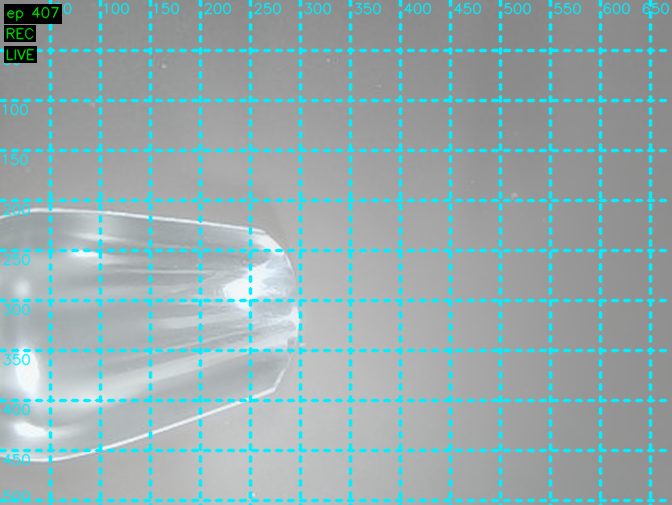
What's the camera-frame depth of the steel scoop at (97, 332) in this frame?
32.3 cm
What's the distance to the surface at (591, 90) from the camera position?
34.2 cm
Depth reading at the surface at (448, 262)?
34.6 cm
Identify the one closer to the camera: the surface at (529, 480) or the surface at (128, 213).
the surface at (128, 213)
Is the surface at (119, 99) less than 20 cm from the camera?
no
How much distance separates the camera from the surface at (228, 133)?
33.8 cm
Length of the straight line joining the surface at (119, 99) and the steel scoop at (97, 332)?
9.8 cm
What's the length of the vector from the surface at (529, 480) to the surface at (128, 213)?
21.2 cm
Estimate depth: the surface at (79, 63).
33.3 cm
